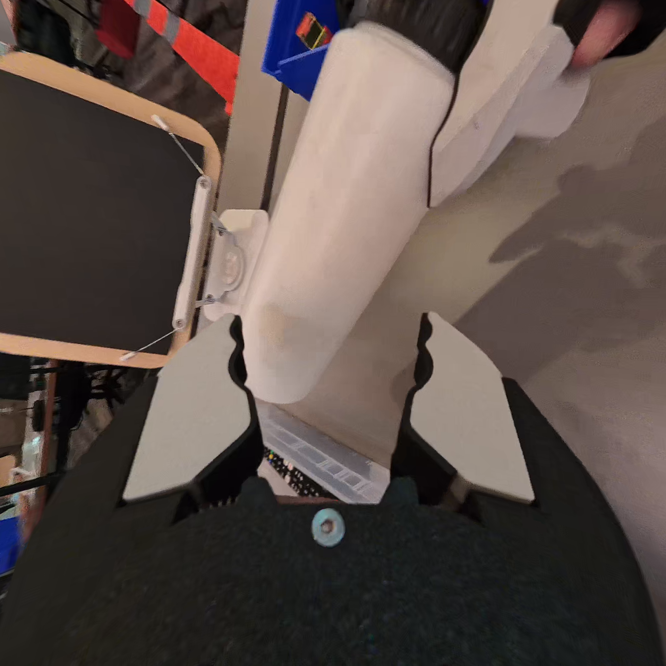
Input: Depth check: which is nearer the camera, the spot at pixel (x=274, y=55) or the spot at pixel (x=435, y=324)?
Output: spot at pixel (x=435, y=324)
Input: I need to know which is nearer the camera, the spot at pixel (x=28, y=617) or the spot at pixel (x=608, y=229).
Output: spot at pixel (x=28, y=617)
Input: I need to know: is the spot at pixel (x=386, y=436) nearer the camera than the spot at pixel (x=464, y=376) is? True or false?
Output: false
